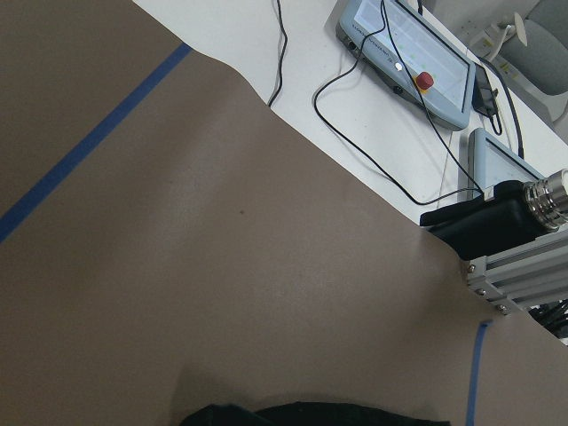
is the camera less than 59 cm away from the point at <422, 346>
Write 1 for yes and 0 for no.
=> 1
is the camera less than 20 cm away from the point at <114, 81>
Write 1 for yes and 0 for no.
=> 0
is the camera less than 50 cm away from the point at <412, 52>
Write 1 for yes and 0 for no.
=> 0
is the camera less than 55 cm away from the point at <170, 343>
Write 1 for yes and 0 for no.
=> 1
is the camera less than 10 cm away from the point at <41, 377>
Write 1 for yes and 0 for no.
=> 0
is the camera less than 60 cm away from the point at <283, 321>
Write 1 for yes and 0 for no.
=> 1
